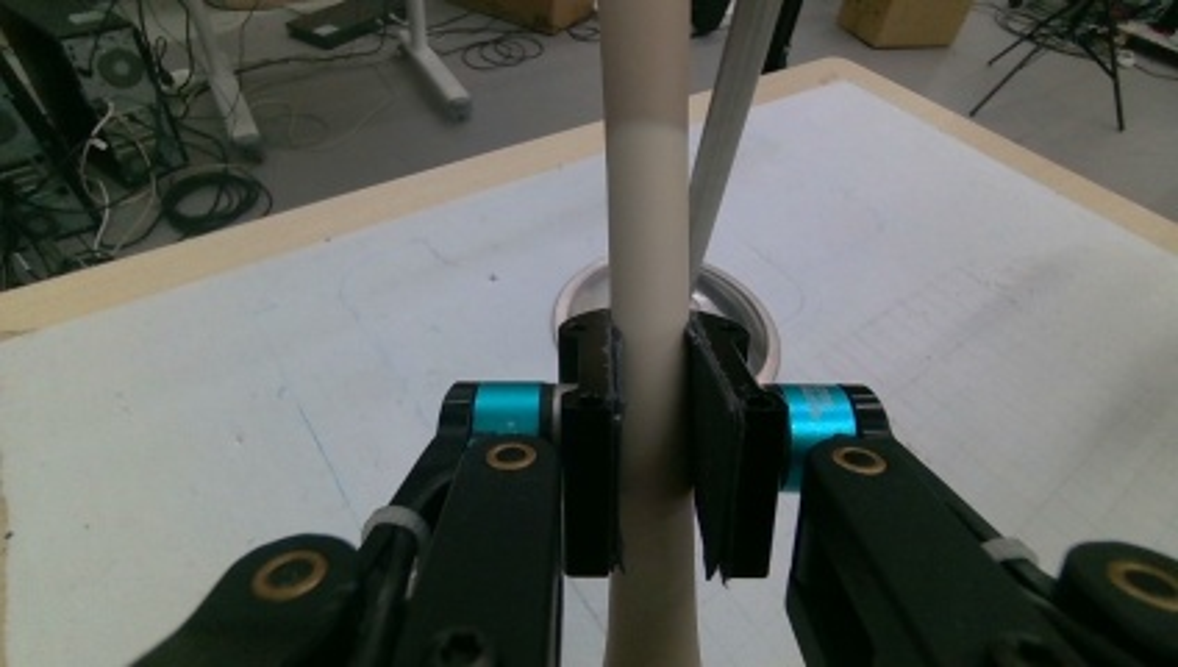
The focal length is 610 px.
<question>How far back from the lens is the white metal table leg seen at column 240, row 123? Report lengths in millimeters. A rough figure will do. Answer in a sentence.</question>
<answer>The white metal table leg seen at column 240, row 123 sits about 1529 millimetres away.</answer>
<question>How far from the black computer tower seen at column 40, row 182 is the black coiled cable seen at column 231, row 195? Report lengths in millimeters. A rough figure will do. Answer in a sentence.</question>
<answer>It's about 344 millimetres.</answer>
